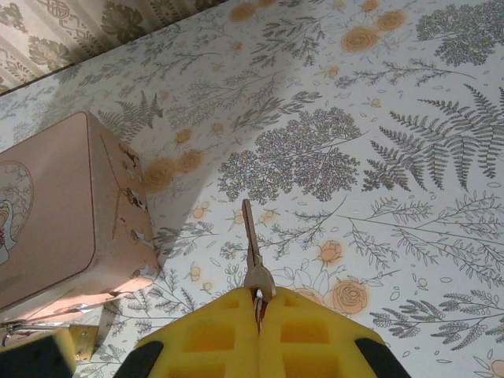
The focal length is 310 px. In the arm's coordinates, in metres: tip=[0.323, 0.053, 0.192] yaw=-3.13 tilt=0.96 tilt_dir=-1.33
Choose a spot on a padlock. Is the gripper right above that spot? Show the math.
Padlock: pixel (81, 339)
Spot straight below the gripper: (325, 331)
Gap right in the picture ≈ -0.224 m
Gap up in the picture ≈ -0.002 m
Picture right, in the arm's axes = (cos(yaw), sin(yaw)) = (cos(-3.13), sin(-3.13)) = (-1.000, -0.012)
Picture up, in the arm's axes = (-sin(yaw), cos(yaw)) = (0.012, -1.000)
Move = gap right × picture right + gap up × picture up = -0.224 × (-1.000, -0.012) + (-0.002) × (0.012, -1.000) = (0.224, 0.005) m
New position = tip + move = (0.323, 0.053) + (0.224, 0.005) = (0.547, 0.058) m
Distance to move = √(0.224² + 0.005²) = 0.224 m
Lined up (within 0.02 m)? 0.224 ≥ 0.02, so no
